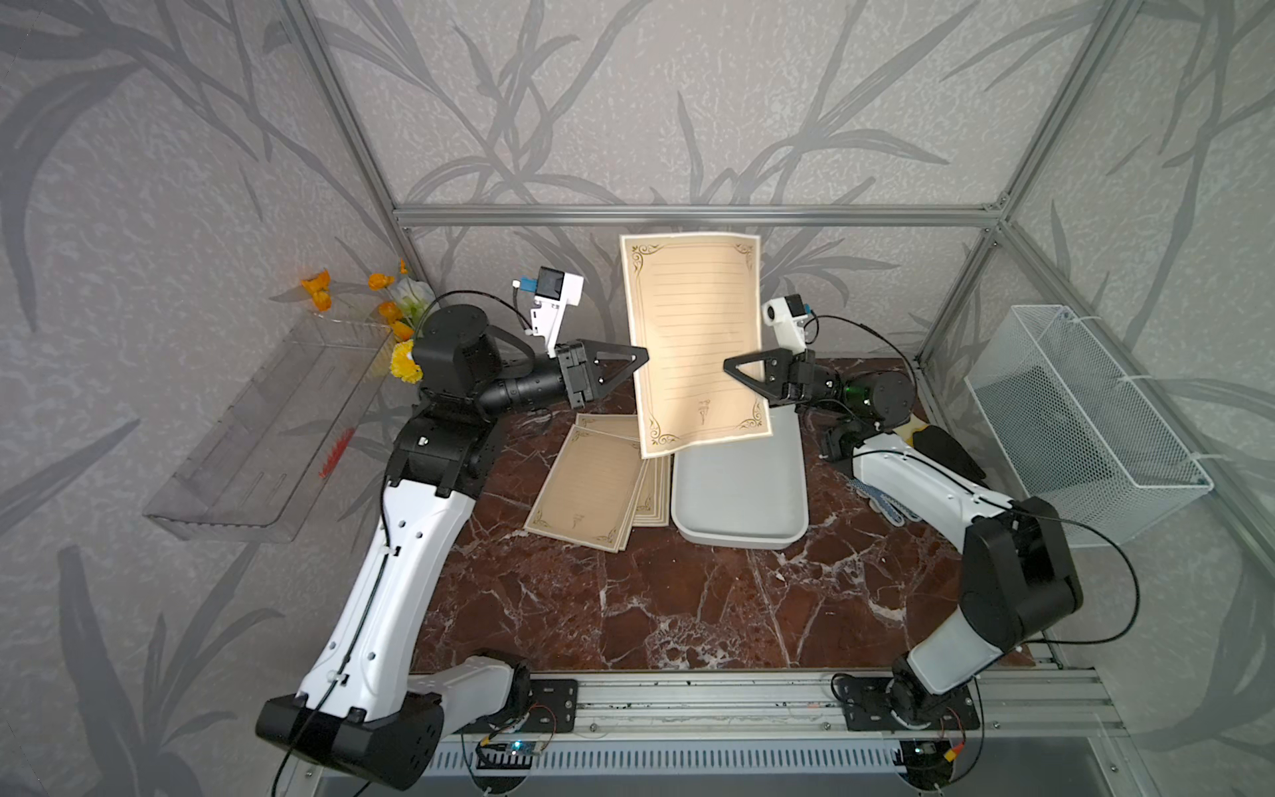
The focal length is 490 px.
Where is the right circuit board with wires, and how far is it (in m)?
(928, 765), 0.726 m
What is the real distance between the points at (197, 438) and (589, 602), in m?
0.589
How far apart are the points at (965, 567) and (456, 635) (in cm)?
77.2
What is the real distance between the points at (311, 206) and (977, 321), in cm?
129.1
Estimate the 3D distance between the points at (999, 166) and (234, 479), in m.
1.323
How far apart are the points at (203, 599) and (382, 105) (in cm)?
78.0
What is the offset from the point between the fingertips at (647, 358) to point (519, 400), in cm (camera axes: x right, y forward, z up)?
-12.8, -5.1, -4.6
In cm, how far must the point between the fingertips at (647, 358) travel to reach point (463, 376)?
19.7
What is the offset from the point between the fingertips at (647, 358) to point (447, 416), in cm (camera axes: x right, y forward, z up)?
-19.2, -7.3, -6.2
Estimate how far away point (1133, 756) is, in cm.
71.8
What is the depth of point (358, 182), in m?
0.878
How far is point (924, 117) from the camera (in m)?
0.851
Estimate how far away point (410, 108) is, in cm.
82.7
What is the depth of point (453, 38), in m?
0.755
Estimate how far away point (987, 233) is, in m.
0.978
